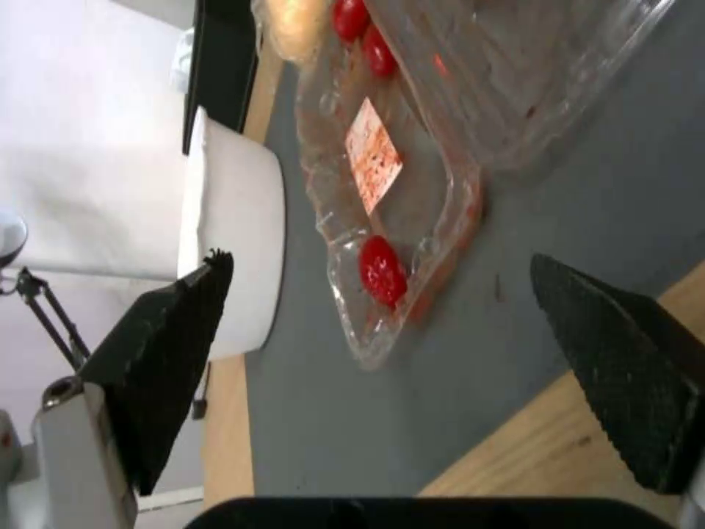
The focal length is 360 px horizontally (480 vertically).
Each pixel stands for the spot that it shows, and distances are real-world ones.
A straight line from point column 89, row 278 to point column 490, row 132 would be 102 centimetres long.
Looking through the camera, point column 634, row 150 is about 12 centimetres away.
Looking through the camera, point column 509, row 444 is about 16 centimetres away.
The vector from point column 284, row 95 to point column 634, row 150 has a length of 39 centimetres.
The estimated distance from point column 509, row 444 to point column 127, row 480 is 14 centimetres.
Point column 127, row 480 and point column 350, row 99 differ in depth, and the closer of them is point column 127, row 480.
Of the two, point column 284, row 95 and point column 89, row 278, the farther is point column 89, row 278.
